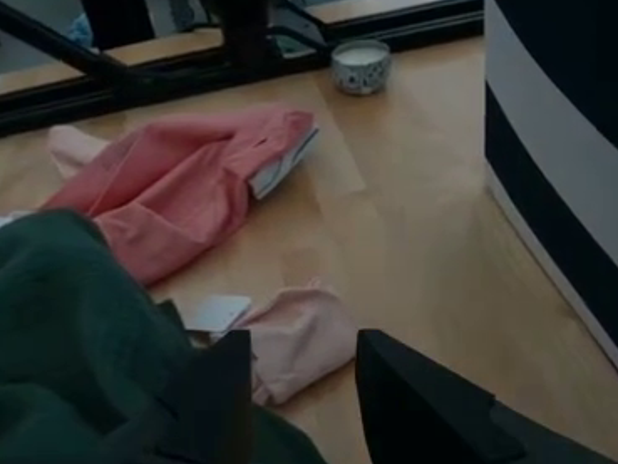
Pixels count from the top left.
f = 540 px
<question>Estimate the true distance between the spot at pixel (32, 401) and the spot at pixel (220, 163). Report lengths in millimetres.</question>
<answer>~295 millimetres</answer>
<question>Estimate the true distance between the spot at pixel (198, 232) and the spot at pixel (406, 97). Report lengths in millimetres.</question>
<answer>~273 millimetres</answer>
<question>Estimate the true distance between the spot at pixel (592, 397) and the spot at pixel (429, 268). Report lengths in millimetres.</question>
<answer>~129 millimetres</answer>
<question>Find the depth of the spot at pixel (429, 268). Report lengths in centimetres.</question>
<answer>~40 centimetres</answer>
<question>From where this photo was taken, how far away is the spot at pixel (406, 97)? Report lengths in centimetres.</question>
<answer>~58 centimetres</answer>
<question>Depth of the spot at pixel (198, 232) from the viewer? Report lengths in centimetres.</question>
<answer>~43 centimetres</answer>
